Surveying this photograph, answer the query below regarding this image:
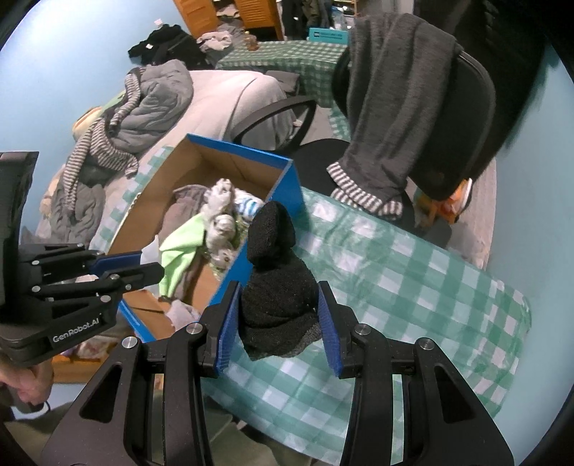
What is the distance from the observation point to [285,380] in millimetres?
274

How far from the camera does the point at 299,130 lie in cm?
70.4

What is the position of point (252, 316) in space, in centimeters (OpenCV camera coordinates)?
(-1.2, 4.1, 10.2)

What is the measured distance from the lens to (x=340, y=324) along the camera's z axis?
0.080m

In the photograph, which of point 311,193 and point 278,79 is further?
point 278,79

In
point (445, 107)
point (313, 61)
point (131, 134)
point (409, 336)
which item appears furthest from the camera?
point (313, 61)

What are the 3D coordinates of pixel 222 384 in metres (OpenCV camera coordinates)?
(-0.087, 0.245, 0.286)

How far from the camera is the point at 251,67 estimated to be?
4.403 ft

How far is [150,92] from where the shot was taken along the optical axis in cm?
80.8

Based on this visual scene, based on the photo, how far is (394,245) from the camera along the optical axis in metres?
0.309

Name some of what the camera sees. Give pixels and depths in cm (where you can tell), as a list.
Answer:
- box [283,183]: 27.1 cm
- grey sweater [391,93]: 39.5 cm
- black office chair [463,118]

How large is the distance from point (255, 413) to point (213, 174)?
1.485ft

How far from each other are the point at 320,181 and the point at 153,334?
0.573m

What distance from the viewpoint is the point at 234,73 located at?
1.091m

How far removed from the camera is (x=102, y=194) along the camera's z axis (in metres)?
0.948

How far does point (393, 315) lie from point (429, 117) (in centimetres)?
41.0

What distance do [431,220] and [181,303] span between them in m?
0.820

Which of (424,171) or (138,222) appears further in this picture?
(424,171)
